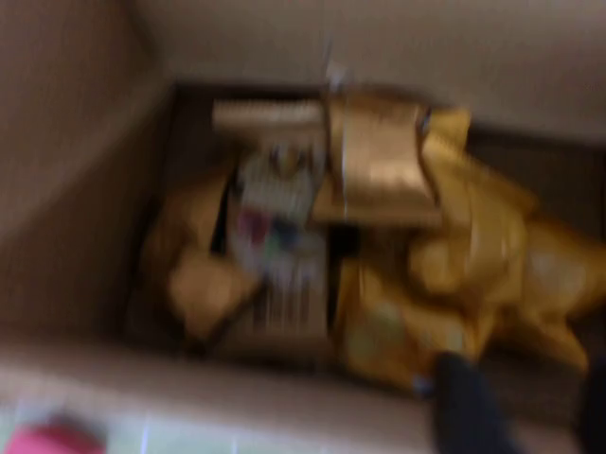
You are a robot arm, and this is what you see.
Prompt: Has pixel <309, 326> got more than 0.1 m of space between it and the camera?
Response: yes

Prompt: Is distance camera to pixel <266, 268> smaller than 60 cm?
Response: yes

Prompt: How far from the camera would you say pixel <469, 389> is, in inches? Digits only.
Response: 3.9

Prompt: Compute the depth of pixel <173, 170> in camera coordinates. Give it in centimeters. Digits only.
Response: 29.9

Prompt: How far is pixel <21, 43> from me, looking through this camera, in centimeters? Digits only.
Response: 17.9

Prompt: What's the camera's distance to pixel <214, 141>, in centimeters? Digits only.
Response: 30.0

